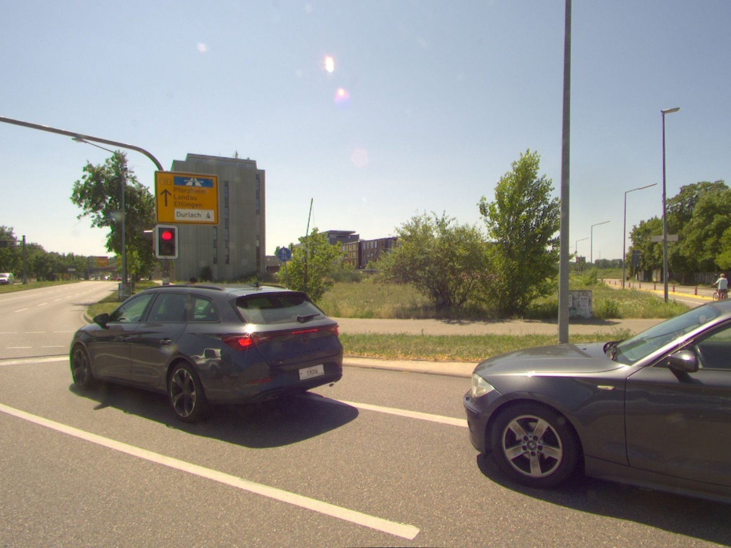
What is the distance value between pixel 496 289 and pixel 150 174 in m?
12.6

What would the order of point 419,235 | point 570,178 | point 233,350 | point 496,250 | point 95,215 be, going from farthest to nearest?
point 95,215
point 496,250
point 419,235
point 570,178
point 233,350

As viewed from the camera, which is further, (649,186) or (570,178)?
(649,186)

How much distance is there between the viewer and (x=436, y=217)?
18.3m

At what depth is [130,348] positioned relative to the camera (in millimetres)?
5678

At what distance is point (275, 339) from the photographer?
4706 mm

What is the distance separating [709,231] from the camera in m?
54.9

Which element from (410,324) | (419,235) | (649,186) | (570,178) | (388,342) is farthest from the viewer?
(649,186)

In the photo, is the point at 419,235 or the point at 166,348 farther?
the point at 419,235

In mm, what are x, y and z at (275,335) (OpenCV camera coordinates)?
(-923, 615, 4688)

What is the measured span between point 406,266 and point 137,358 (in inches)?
564

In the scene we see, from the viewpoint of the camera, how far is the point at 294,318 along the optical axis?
501 centimetres

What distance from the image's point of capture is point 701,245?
56127 millimetres

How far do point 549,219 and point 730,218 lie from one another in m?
52.7

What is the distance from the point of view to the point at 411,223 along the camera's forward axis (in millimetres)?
17464

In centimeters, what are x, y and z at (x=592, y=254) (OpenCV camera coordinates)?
(3186, -268, 6113)

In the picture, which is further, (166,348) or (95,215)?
(95,215)

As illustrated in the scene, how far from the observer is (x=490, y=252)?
18174 millimetres

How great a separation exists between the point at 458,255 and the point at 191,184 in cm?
923

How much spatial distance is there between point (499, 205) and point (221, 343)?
14442 millimetres

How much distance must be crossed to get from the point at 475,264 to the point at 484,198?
254cm

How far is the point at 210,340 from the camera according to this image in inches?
186

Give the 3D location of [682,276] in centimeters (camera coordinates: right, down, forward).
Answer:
(5215, 31, 7068)
